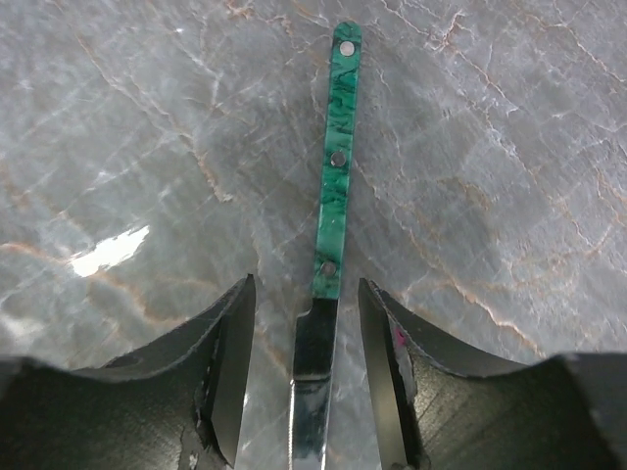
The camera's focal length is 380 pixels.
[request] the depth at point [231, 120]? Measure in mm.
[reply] 164 mm
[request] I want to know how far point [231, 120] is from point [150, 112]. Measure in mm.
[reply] 35 mm
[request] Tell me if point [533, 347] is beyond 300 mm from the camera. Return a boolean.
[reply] false
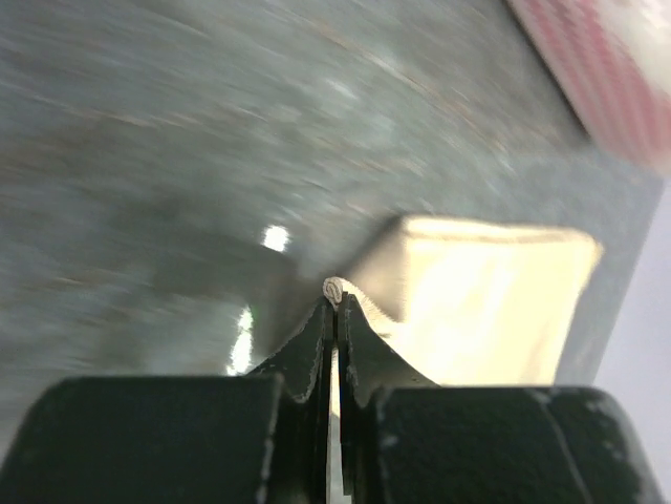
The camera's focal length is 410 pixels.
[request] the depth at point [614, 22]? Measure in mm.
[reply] 176 mm
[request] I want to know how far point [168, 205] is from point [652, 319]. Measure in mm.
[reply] 873 mm
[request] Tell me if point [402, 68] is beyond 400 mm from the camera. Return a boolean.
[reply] false
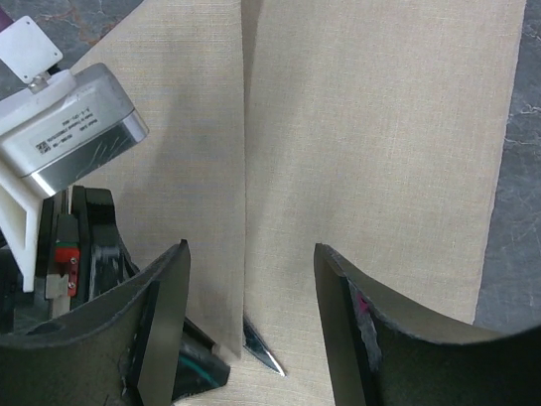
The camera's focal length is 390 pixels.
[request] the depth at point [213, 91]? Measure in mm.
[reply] 246 mm
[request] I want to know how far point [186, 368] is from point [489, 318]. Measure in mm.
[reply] 186 mm
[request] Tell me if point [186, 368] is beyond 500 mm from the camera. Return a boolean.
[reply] false
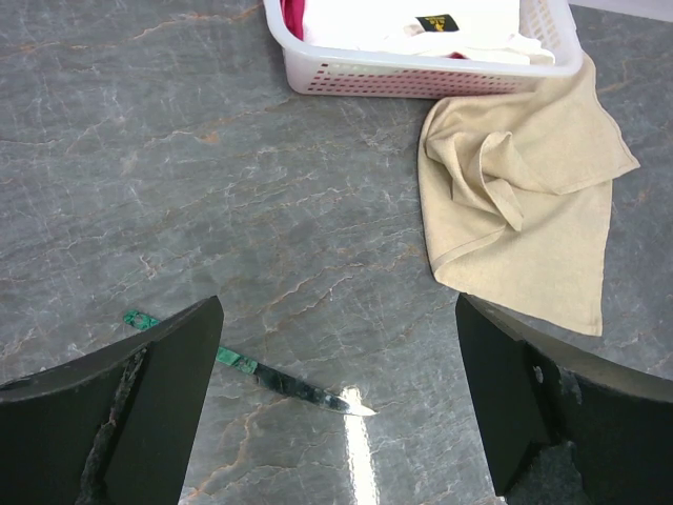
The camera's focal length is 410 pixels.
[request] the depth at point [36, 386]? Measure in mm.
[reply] 71 mm
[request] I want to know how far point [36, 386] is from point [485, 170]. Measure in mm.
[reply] 478 mm
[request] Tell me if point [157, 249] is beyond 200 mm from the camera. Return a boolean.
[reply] true
